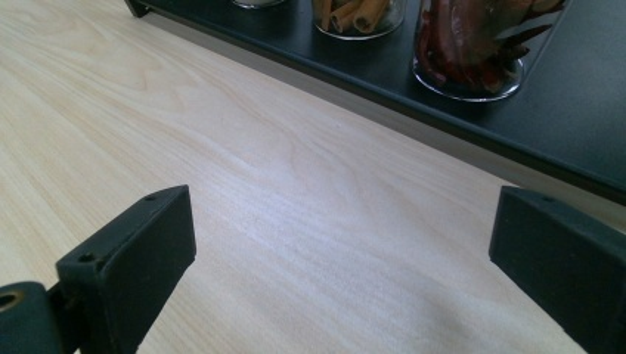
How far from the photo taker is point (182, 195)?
0.084m

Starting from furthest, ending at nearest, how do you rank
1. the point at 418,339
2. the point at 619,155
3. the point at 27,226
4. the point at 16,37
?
the point at 16,37
the point at 27,226
the point at 619,155
the point at 418,339

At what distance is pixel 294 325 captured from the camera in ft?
0.414

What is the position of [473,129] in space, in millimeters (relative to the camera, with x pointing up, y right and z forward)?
(23, 77, 153)

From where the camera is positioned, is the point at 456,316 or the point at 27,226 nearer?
the point at 456,316

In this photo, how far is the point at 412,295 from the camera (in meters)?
0.128

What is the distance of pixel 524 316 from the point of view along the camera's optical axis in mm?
120

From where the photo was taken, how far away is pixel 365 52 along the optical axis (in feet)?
0.668

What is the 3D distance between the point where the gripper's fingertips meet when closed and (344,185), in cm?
4.9

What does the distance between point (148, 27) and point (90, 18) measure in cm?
6.8

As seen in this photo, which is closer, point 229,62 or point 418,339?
point 418,339

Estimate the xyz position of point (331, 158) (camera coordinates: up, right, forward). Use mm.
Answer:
(10, 10, 171)

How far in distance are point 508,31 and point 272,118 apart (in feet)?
0.416

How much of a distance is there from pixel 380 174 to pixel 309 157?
0.039 metres

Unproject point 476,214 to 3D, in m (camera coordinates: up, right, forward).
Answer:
(-0.017, 0.074, 0.145)

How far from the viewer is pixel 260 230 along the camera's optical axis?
15.1 cm

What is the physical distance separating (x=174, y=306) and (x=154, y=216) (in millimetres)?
79

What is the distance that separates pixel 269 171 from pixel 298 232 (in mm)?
39

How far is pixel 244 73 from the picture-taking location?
0.221 metres

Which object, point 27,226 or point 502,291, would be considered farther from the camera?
point 27,226

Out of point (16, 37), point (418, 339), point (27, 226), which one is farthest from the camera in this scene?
point (16, 37)

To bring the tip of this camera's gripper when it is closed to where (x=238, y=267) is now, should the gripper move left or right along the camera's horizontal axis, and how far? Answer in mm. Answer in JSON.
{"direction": "left", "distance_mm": 41}

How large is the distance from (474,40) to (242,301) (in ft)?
0.515

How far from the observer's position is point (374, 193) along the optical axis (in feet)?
0.513

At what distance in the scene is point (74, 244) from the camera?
0.513 ft

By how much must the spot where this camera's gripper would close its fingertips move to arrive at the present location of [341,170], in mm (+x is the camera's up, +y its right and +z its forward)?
(10, 6, 54)

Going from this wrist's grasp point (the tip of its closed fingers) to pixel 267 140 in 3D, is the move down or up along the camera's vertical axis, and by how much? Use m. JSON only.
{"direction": "up", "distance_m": 0.027}
